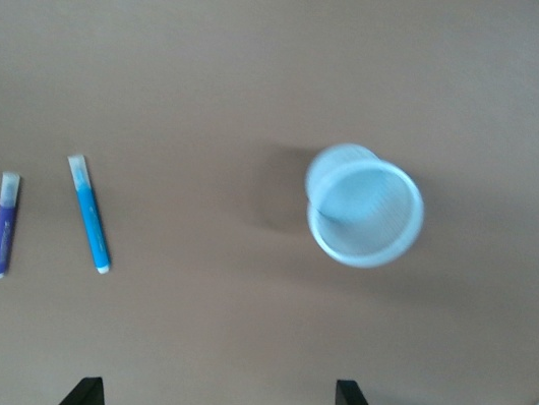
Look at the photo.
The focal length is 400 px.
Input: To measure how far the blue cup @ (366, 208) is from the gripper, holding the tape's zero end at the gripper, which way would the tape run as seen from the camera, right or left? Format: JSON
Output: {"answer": "right"}
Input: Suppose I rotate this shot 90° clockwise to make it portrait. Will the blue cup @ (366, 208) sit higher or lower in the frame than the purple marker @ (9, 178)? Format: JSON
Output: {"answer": "lower"}
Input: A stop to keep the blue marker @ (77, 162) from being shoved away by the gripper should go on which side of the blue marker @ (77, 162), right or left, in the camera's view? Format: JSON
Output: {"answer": "left"}
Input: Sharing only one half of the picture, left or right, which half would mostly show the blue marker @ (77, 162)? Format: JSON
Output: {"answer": "left"}
